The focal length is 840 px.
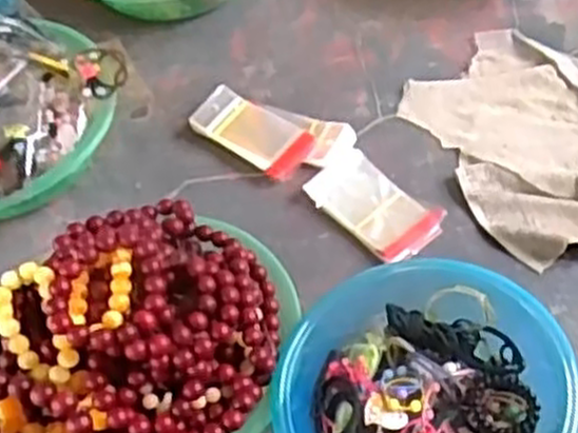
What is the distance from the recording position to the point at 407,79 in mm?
906

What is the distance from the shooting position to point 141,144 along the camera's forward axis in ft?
2.946

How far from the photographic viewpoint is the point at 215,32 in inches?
38.61

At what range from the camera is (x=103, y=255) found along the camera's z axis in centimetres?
63.7

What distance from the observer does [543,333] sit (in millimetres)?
624

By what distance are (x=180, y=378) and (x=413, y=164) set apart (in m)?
0.339

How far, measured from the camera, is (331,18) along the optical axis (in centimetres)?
97.8

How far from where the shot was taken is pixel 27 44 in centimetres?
87.2

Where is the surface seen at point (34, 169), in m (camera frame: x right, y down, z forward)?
(-0.214, -0.039, 0.802)

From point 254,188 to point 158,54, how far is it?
8.70 inches

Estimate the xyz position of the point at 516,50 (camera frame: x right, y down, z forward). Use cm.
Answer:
(25.1, -18.2, 90.3)

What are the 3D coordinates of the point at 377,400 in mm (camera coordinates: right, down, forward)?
(70, 144, 646)

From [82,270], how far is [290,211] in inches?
9.28

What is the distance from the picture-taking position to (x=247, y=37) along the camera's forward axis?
0.971 metres

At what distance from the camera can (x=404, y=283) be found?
2.282 feet

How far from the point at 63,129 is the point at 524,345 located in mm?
468
